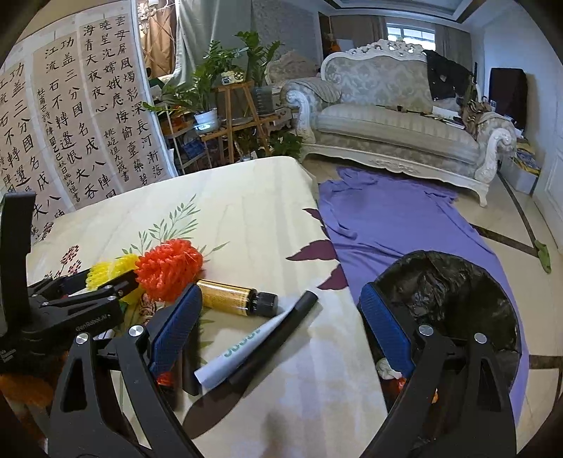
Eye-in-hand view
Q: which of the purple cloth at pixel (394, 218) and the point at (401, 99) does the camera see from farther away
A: point at (401, 99)
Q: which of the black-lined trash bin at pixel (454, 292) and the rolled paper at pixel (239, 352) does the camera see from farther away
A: black-lined trash bin
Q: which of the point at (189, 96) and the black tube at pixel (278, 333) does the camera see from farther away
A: point at (189, 96)
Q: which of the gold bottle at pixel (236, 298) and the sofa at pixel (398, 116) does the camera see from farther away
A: sofa
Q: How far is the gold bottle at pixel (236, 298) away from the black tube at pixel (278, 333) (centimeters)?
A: 4.3
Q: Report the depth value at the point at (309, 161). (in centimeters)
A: 180.1
